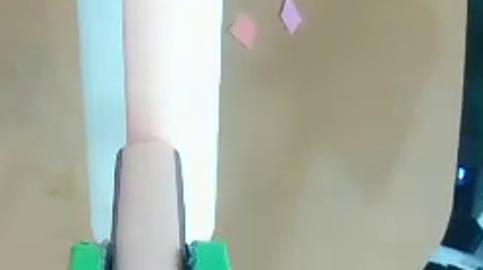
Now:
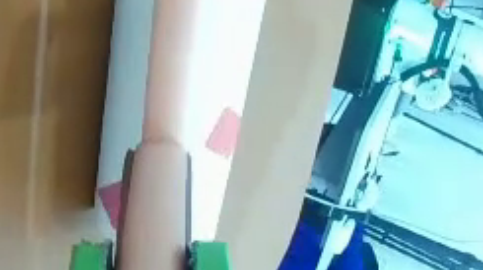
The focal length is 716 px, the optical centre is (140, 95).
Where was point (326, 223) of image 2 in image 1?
out of view
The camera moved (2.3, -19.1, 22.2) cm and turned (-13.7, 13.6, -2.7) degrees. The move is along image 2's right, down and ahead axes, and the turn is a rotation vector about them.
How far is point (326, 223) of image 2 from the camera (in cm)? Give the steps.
In image 1: out of view, so can't triangulate
Depth by eye ≈ 184.2 cm
